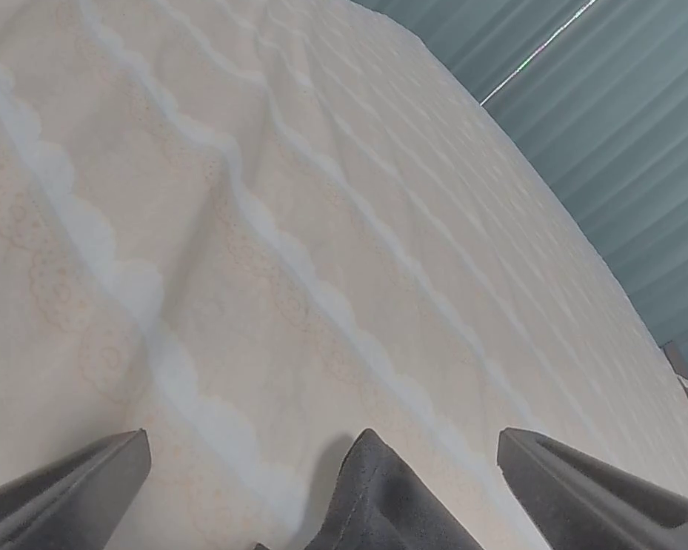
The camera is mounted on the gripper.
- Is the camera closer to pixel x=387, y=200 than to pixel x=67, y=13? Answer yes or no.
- No.
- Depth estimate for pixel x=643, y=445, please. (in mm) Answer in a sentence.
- The picture puts pixel x=643, y=445 at a depth of 405 mm.
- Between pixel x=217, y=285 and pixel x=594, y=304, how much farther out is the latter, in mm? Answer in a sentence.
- From the camera, pixel x=594, y=304 is more distant than pixel x=217, y=285 by 438 mm.
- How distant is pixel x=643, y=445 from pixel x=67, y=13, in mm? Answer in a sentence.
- As the crow flies, pixel x=67, y=13 to pixel x=643, y=445 is 700 mm.
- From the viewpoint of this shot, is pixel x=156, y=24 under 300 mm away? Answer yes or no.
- Yes.
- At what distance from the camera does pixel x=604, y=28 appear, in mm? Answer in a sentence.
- The picture puts pixel x=604, y=28 at a depth of 1028 mm.
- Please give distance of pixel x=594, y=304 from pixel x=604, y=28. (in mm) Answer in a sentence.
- Pixel x=594, y=304 and pixel x=604, y=28 are 1115 mm apart.
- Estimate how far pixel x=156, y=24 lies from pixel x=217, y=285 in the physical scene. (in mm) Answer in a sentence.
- As the crow flies, pixel x=217, y=285 to pixel x=156, y=24 is 197 mm.
